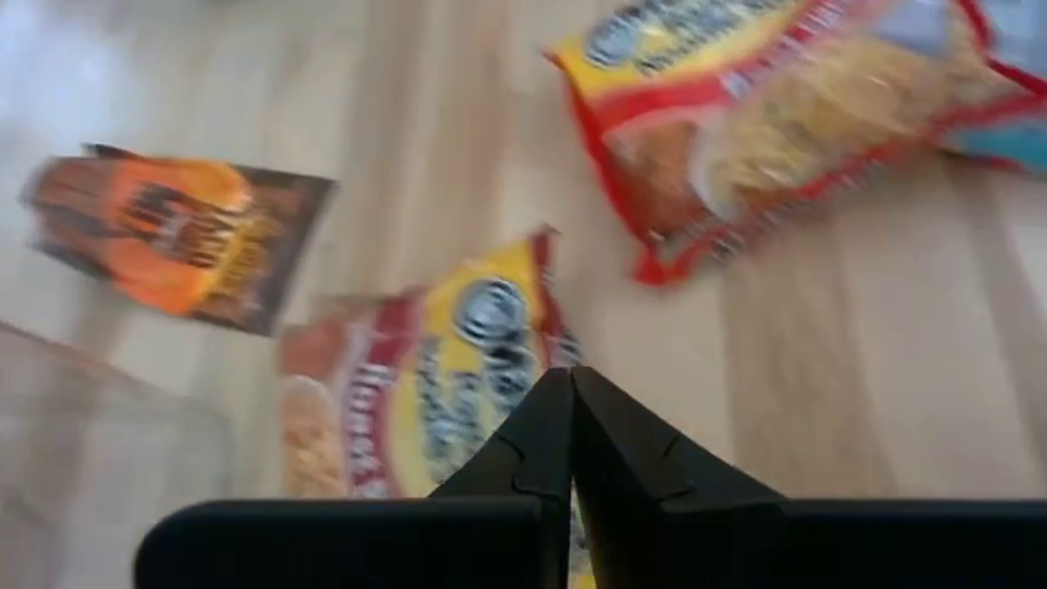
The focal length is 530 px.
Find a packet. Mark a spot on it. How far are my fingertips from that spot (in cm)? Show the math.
Where the fingertips would meet: at (575, 392), depth ≈ 11.0 cm
Packet: at (184, 228), depth ≈ 24.7 cm
Ahead = object depth - fingertip depth = 24.7 - 11.0 = 13.7 cm
Right of the fingertips ≈ -17.1 cm
Down from the fingertips ≈ -5.3 cm
Straight-line distance = √(ahead² + right² + down²) = √(13.7² + (-17.1)² + (-5.3)²) = 22.5 cm
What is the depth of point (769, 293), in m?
0.199
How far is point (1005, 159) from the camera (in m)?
0.194
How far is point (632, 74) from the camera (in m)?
0.204
